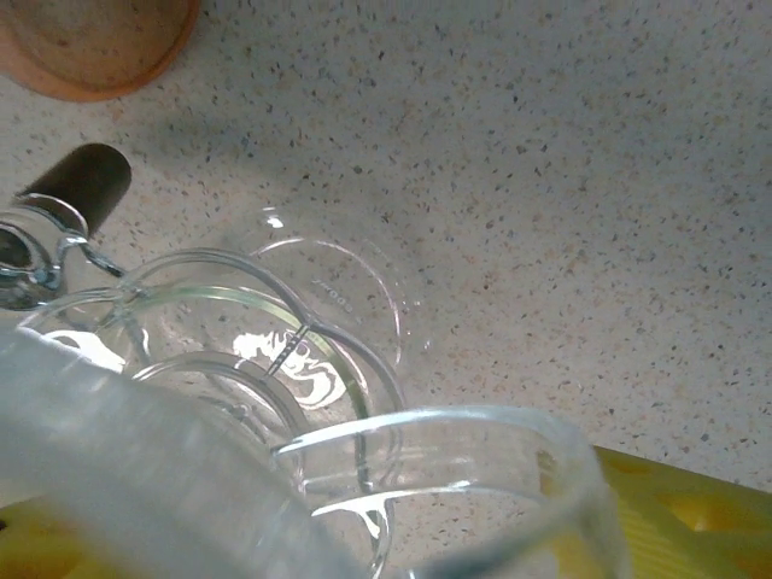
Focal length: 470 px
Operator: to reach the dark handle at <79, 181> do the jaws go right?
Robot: nope
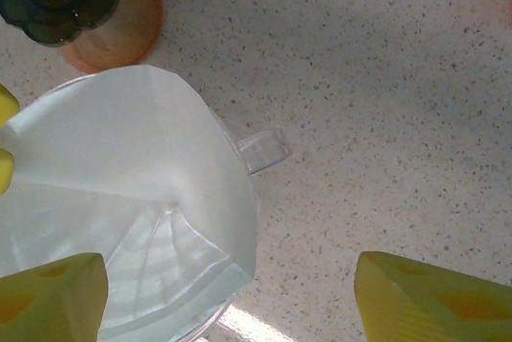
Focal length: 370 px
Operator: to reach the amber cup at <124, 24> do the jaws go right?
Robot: nope
